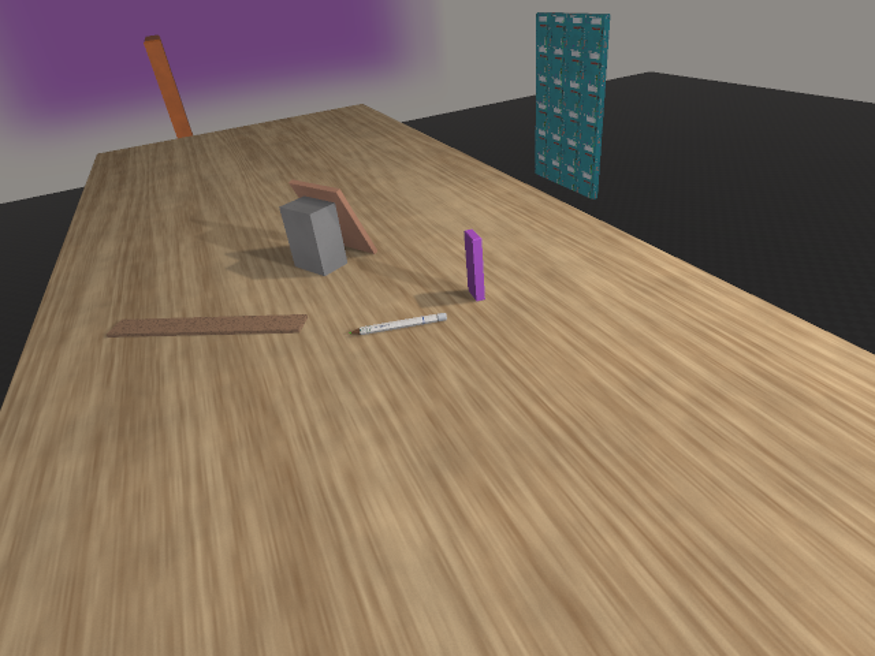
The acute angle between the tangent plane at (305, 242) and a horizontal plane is 90°.
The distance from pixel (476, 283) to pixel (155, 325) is 312 millimetres.
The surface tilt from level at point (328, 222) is 90°.
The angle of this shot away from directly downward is 56°.
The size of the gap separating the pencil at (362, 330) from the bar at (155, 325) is 49 millimetres.
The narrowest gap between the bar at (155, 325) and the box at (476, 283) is 156 millimetres.
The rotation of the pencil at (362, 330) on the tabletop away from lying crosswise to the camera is 10°.
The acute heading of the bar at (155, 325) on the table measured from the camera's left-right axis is 6°.
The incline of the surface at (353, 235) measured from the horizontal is 67°.
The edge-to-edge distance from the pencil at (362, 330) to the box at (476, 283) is 37 millimetres.
